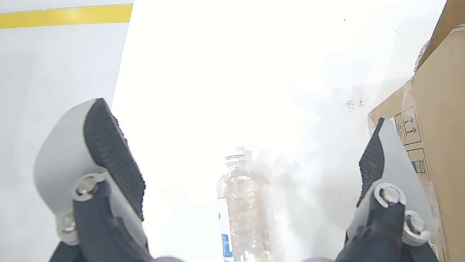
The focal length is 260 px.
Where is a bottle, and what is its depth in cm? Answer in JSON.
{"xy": [250, 241], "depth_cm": 35.6}
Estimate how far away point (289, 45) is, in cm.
42.9
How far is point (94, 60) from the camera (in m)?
1.218
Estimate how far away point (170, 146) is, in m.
0.424
